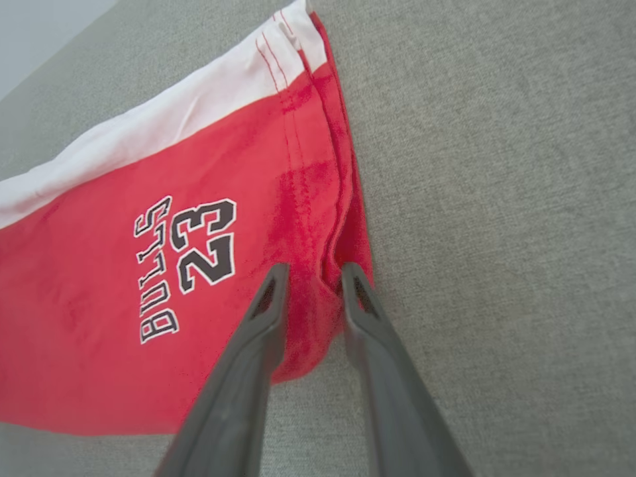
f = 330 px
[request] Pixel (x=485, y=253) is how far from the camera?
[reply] 0.108m.
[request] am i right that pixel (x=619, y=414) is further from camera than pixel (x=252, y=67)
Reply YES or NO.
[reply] NO.
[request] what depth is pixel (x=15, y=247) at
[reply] 0.188m.
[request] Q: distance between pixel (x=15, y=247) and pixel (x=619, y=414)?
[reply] 0.287m.
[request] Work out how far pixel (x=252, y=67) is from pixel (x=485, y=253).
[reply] 0.123m.
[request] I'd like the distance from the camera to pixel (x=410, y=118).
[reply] 0.128m.
